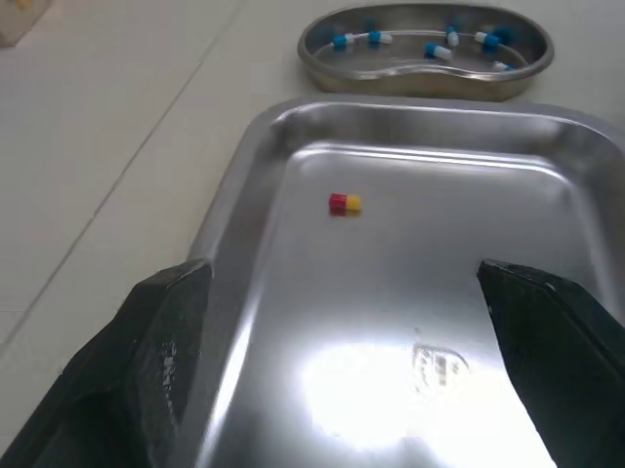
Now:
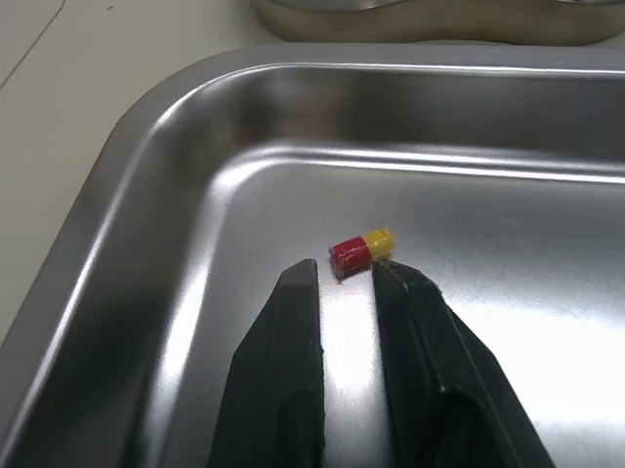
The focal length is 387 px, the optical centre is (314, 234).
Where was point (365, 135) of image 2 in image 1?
[372, 139]
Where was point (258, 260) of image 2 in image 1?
[318, 192]
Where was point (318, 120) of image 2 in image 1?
[348, 130]
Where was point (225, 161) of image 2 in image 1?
[299, 148]
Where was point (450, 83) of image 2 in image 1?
[414, 113]
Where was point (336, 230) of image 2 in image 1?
[357, 181]
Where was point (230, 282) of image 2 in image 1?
[305, 200]
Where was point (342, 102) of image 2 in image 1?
[361, 122]
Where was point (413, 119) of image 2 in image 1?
[396, 131]
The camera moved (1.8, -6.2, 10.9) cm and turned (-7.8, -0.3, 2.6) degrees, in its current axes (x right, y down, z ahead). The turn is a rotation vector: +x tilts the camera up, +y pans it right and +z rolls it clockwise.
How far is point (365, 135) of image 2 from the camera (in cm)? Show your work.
Same point in image 1: (372, 139)
Lens distortion: small
With the camera's turn undone = (372, 139) rotated by (7.8, 0.3, -2.6) degrees = (371, 78)
Parallax in y = 78 − 135 = -57 px
Pixels from centre = 78 − 234 = -156 px
Depth = (focal length × move down − pixels from centre × move ahead) ÷ parallax = (387 × (-6.2) − (-156) × 10.9) ÷ (-57) = (-2399.4 − (-1700.4)) ÷ (-57) = -699 ÷ (-57) = 12.3 cm
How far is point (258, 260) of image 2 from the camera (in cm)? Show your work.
Same point in image 1: (318, 192)
Lens distortion: small
With the camera's turn undone = (318, 192) rotated by (7.8, 0.3, -2.6) degrees = (317, 137)
Parallax in y = 137 − 260 = -123 px
Pixels from centre = 137 − 234 = -97 px
Depth = (focal length × move down − pixels from centre × move ahead) ÷ parallax = (387 × (-6.2) − (-97) × 10.9) ÷ (-123) = (-2399.4 − (-1057.3)) ÷ (-123) = -1342.1 ÷ (-123) = 10.9 cm
